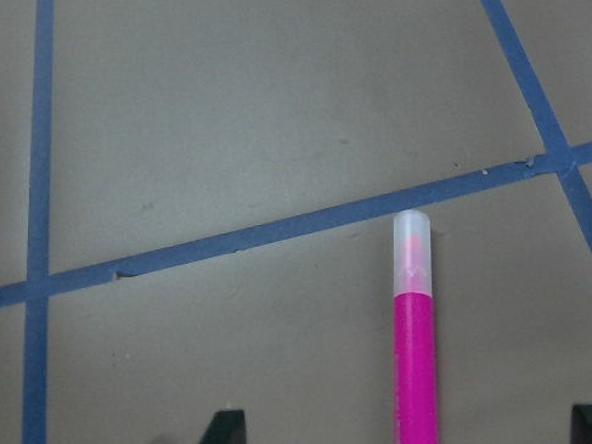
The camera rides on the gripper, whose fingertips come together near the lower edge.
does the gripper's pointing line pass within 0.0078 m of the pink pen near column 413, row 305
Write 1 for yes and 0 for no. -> 0
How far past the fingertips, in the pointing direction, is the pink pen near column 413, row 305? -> About 62 mm
